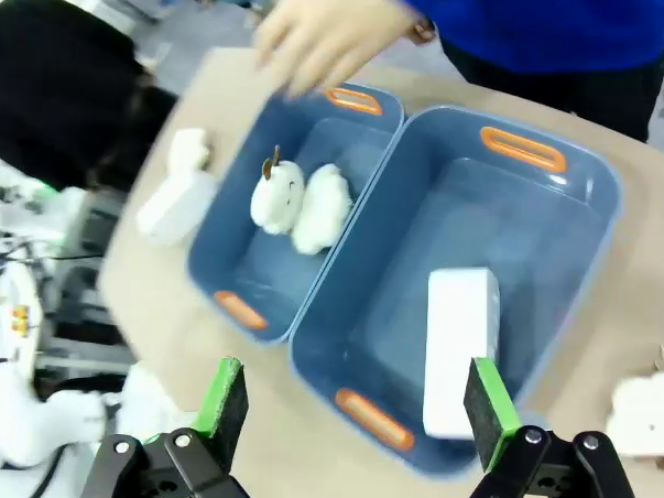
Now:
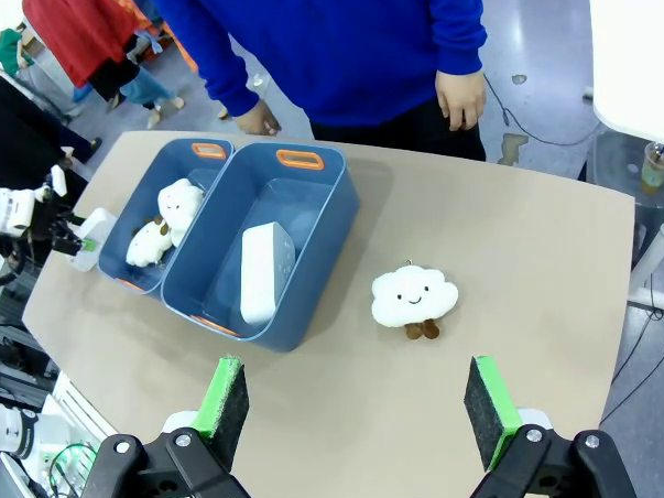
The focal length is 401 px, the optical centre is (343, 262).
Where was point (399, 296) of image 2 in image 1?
[651, 427]
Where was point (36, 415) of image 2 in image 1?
[119, 401]
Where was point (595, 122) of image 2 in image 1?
out of view
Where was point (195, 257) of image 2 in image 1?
[341, 290]
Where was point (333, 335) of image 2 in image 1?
hidden
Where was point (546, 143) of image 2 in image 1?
out of view
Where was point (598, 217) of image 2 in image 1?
out of view
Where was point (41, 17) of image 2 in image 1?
out of view
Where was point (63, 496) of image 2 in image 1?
hidden
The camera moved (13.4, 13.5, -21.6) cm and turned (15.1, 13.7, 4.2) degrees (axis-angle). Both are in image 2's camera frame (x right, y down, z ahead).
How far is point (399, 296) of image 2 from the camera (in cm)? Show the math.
In image 1: (651, 427)
Lens distortion: too large to triangulate
Depth by eye ≈ 45.6 cm
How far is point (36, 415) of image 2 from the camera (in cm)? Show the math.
In image 1: (119, 401)
Lens distortion: too large to triangulate
Depth by eye ≈ 70.8 cm
